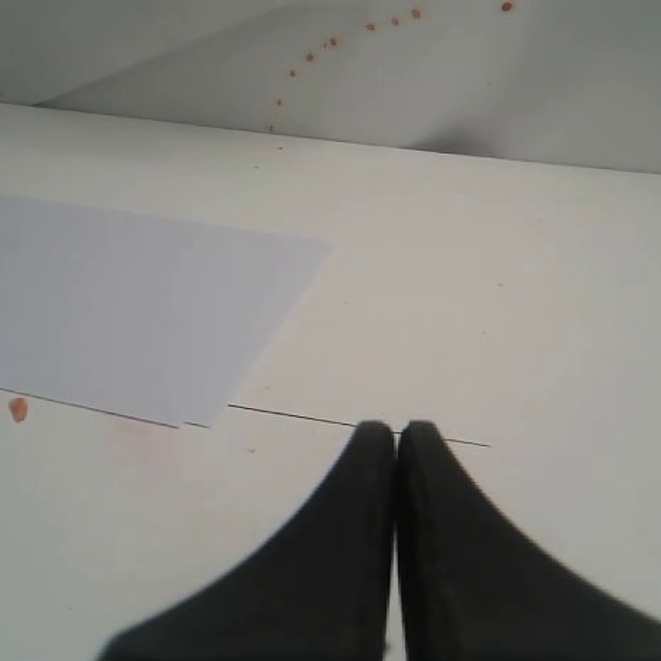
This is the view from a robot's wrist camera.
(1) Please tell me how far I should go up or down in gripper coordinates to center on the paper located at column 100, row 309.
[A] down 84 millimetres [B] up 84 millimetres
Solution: A
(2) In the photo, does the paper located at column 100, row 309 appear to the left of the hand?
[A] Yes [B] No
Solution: A
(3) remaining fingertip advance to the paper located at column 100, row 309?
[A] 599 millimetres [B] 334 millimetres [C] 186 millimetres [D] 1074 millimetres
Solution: B
